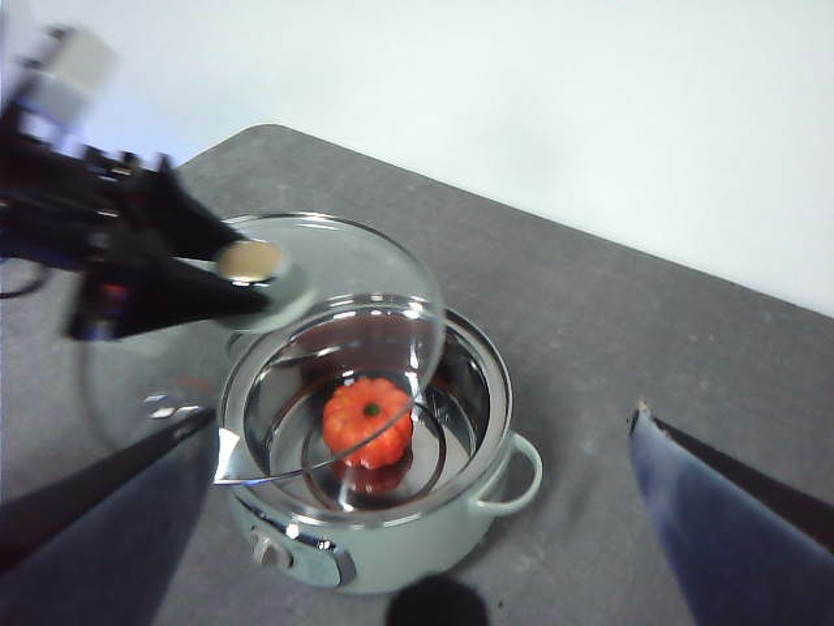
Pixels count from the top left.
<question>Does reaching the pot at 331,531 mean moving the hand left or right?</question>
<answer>It's left for the pot at 331,531.</answer>
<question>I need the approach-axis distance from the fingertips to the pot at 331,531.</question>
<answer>Around 207 millimeters forward.</answer>
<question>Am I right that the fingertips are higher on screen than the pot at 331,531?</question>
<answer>Yes.</answer>
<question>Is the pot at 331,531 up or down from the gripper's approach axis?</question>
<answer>It's down in the gripper's frame.</answer>
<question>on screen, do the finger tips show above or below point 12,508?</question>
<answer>The finger tips appear above point 12,508 in the camera image.</answer>
